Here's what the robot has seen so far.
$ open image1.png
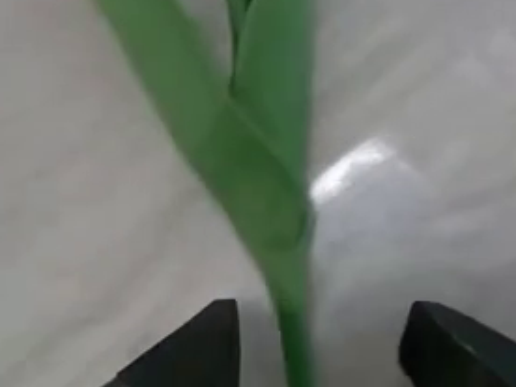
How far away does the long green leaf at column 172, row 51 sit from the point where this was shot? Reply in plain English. From the look of it, the long green leaf at column 172, row 51 is 12.8 cm from the camera.
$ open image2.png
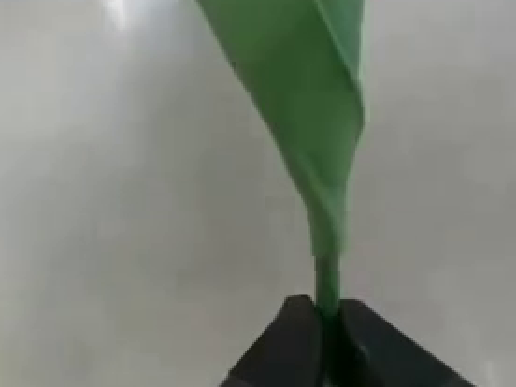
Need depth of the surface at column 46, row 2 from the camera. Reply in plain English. The range from the camera to the surface at column 46, row 2 is 12.5 cm.
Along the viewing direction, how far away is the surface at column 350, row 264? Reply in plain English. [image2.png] The depth at the surface at column 350, row 264 is 14.4 cm.
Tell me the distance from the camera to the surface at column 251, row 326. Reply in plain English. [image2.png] From the look of it, the surface at column 251, row 326 is 14.4 cm from the camera.
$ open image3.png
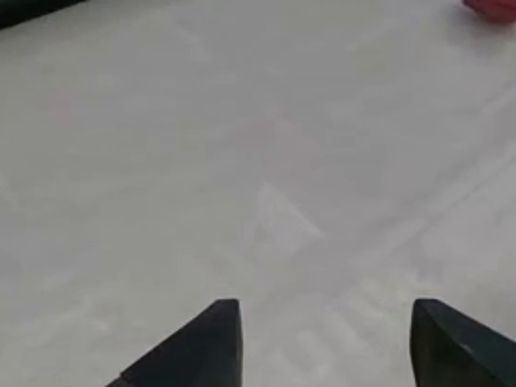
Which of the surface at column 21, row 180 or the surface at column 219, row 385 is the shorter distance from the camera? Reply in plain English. For the surface at column 21, row 180 versus the surface at column 219, row 385, closer to the camera is the surface at column 219, row 385.
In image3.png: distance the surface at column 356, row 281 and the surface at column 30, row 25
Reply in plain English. Straight-line distance, the surface at column 356, row 281 to the surface at column 30, row 25: 25.1 cm.
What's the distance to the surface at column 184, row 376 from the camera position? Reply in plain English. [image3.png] The distance between the camera and the surface at column 184, row 376 comes out to 7.4 cm.
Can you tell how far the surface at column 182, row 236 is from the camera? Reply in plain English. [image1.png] From the lens, the surface at column 182, row 236 is about 12.2 cm away.
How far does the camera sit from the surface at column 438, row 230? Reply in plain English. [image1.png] The surface at column 438, row 230 appears at a camera distance of 11.4 cm.
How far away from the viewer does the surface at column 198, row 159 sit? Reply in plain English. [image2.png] Measured from the camera, the surface at column 198, row 159 is 13.5 cm away.
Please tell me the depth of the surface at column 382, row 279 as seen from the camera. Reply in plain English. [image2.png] The distance between the lens and the surface at column 382, row 279 is 14.5 cm.
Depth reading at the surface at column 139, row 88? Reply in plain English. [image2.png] The distance between the camera and the surface at column 139, row 88 comes out to 13.1 cm.
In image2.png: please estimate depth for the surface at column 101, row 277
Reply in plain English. The surface at column 101, row 277 lies at roughly 13.7 cm from the camera.
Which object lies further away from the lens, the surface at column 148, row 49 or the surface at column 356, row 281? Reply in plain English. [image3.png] Out of the surface at column 148, row 49 and the surface at column 356, row 281, the one further from the camera is the surface at column 148, row 49.
